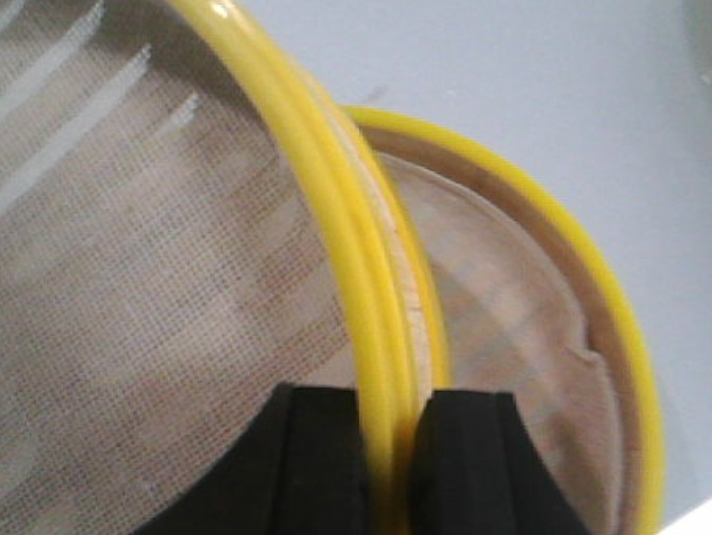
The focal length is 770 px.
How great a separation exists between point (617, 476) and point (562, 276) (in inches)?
2.37

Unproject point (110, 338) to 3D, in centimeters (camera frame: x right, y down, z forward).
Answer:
(-4.7, 1.4, 15.2)

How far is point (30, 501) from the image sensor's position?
0.153 metres

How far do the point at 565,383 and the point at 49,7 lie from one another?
0.554 feet

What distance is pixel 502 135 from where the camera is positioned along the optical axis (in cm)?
31.1

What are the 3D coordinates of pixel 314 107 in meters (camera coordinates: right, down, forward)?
(-0.006, -0.024, 0.118)

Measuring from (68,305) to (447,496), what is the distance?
0.095 meters

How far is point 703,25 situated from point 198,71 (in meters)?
0.251

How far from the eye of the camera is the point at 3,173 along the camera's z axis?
15.5cm

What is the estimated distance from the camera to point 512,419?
0.347 ft

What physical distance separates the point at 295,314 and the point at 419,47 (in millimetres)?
206

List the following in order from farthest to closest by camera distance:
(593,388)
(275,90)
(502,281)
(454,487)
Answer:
(502,281)
(593,388)
(275,90)
(454,487)

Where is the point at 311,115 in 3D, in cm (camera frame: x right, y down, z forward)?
(-0.7, -2.3, 11.7)

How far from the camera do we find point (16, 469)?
0.154 m

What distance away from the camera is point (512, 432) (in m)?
0.102

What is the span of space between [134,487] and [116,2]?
91 millimetres

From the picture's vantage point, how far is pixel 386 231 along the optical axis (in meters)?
0.124

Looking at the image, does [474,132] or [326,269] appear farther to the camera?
[474,132]

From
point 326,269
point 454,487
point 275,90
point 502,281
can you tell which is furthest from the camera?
point 502,281

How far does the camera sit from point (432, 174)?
0.251 metres

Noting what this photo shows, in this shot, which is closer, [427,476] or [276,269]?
[427,476]

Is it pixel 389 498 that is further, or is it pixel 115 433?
pixel 115 433

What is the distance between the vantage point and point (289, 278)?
148 millimetres
